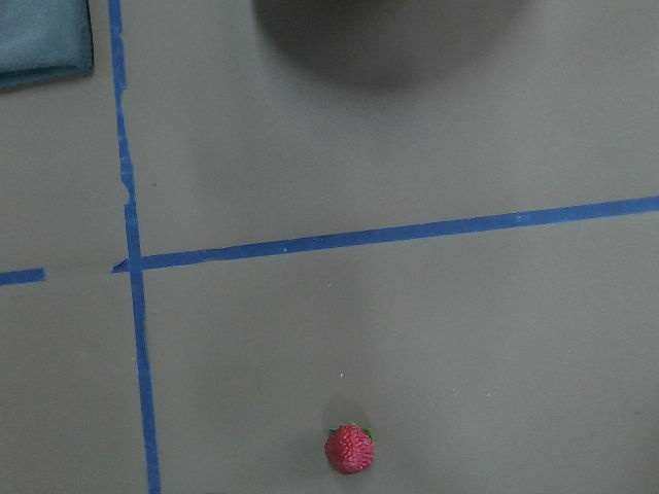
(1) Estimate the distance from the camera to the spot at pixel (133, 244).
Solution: 352 mm
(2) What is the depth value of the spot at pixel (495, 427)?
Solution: 325 mm
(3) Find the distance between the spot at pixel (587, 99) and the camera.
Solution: 327 mm
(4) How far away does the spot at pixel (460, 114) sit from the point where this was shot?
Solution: 334 mm
